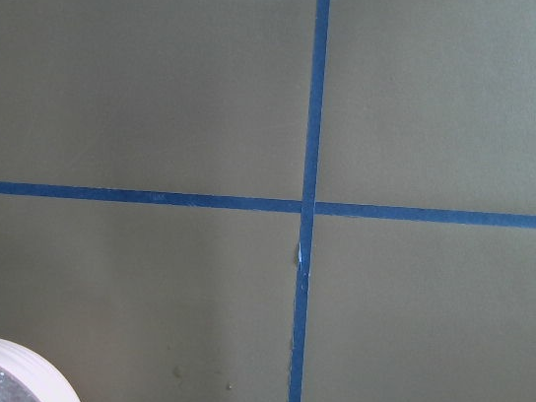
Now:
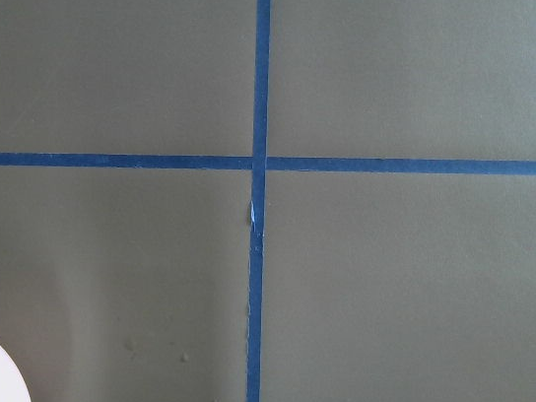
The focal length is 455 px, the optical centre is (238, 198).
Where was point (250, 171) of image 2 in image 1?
[299, 215]
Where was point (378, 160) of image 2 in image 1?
[420, 209]
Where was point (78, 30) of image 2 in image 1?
[139, 72]
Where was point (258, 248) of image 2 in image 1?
[304, 287]
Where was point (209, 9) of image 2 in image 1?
[267, 59]
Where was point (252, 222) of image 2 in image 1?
[299, 262]
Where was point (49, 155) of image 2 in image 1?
[107, 190]
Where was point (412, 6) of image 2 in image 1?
[459, 67]
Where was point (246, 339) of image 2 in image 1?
[289, 371]
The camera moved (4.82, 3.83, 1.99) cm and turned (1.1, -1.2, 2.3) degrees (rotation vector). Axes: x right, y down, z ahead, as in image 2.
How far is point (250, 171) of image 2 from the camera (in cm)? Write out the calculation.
In image 1: (299, 215)
Lens distortion: small
Without the rotation = (299, 215) rotated by (-1.1, 1.2, -2.3) degrees = (310, 221)
Disparity in x = 310 - 250 = 60 px
Pixels from centre = 310 - 238 = 72 px
Depth = (focal length · move right - pixels from centre · move ahead) / disparity = (455 · 4.82 - 72 · 1.99) / 60 = (2193.1 - 143.28) / 60 = 2049.82 / 60 = 34.2 cm
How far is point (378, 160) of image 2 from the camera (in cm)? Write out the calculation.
In image 1: (420, 209)
Lens distortion: small
Without the rotation = (420, 209) rotated by (-1.1, 1.2, -2.3) degrees = (432, 210)
Disparity in x = 432 - 378 = 54 px
Pixels from centre = 432 - 238 = 194 px
Depth = (focal length · move right - pixels from centre · move ahead) / disparity = (455 · 4.82 - 194 · 1.99) / 54 = (2193.1 - 386.06) / 54 = 1807.04 / 54 = 33.5 cm
